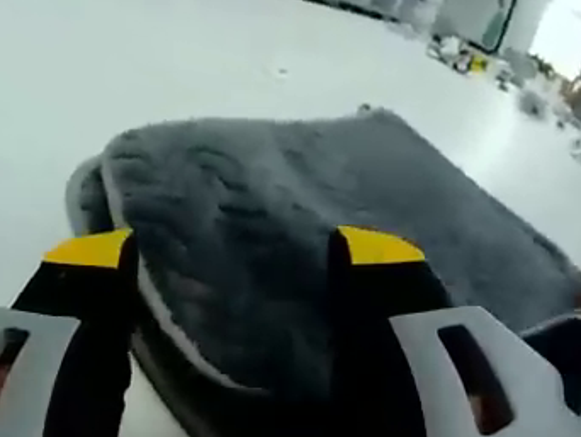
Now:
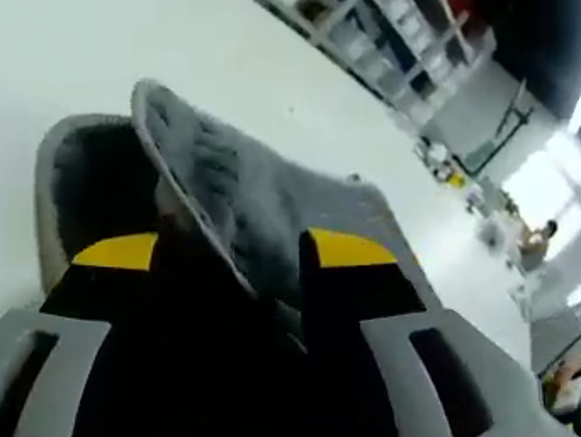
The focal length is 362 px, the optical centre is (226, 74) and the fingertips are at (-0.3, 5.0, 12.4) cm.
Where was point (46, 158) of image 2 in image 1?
[74, 204]
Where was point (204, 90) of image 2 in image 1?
[197, 92]
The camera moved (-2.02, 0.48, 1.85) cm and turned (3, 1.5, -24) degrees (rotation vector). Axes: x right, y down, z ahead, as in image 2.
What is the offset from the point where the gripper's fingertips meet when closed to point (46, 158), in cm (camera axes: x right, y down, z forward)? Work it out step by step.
In image 1: (74, 204)
Lens distortion: too large to triangulate
Estimated depth ≈ 14.1 cm
Right of the camera ≈ -7.8 cm
Down from the camera ≈ 3.7 cm
Offset = (right, down, depth) − fingertips = (-7.8, 3.7, 14.1) − (-0.3, 5.0, 12.4) = (-7.5, -1.3, 1.7) cm
Between the fingers? no
